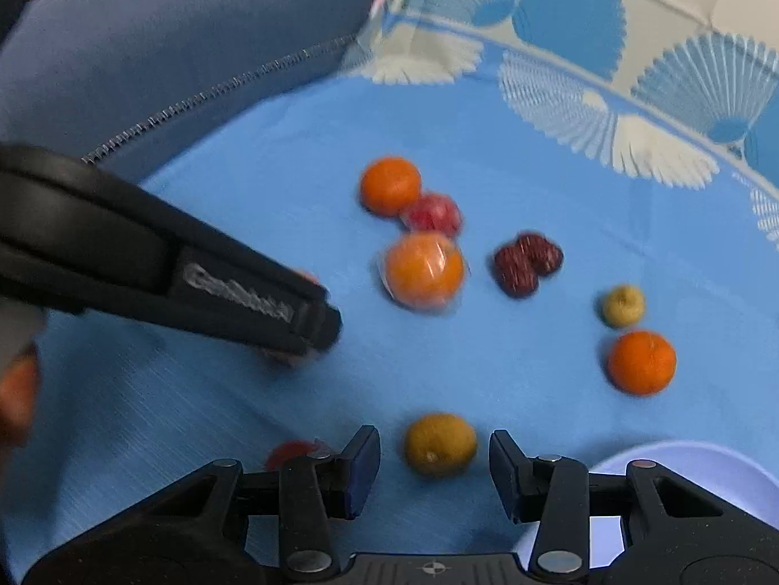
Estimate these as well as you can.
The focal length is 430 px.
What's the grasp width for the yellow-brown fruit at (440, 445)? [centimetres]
Somewhere near 2.9 centimetres.
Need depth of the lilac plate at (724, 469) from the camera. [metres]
0.162 metres, roughly.
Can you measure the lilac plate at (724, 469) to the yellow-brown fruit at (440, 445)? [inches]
Around 5.4 inches, point to point.
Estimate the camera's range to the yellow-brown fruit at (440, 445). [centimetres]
The depth is 15.7 centimetres.
